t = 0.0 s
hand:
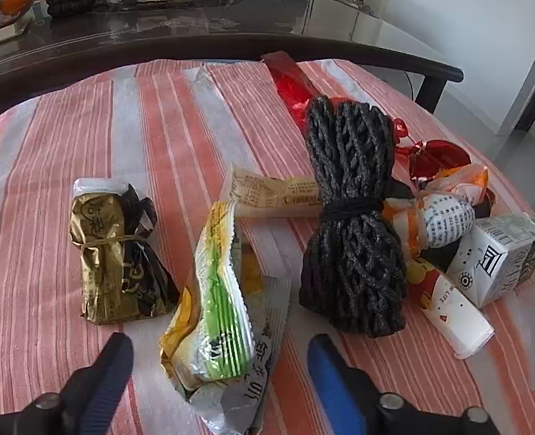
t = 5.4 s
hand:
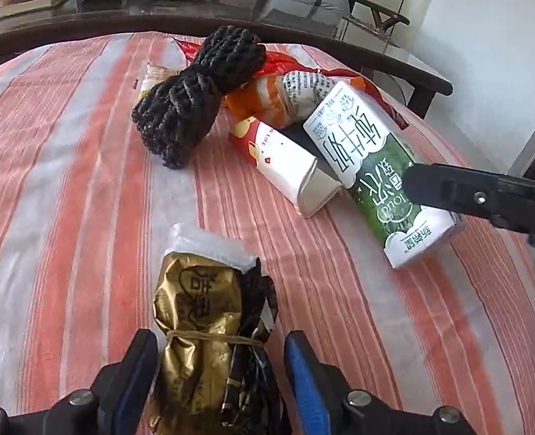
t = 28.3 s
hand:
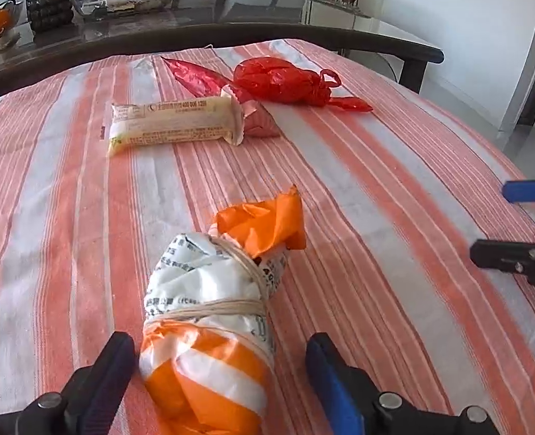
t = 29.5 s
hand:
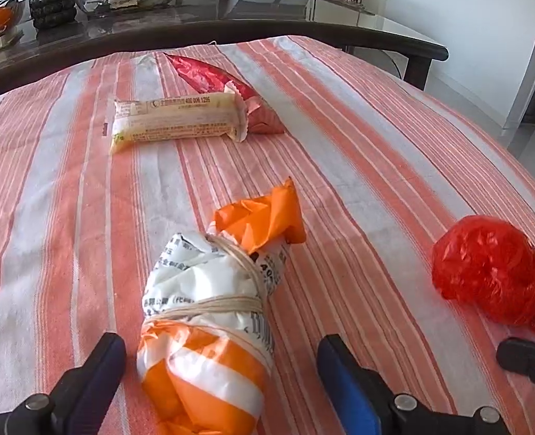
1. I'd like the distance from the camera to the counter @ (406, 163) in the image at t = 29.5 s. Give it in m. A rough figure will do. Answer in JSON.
{"value_m": 0.23}
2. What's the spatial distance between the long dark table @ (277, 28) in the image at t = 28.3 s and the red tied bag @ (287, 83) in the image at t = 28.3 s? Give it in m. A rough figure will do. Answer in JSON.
{"value_m": 0.27}
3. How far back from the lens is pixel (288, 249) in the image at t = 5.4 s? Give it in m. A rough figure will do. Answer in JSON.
{"value_m": 0.17}
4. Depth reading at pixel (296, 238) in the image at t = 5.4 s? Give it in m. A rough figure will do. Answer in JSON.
{"value_m": 0.18}
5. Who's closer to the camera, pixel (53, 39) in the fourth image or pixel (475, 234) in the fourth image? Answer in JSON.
{"value": "pixel (475, 234) in the fourth image"}
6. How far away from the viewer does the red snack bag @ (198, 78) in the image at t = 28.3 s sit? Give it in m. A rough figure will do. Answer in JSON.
{"value_m": 0.24}
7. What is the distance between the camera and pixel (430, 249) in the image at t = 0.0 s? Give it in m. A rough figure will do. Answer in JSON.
{"value_m": 0.20}
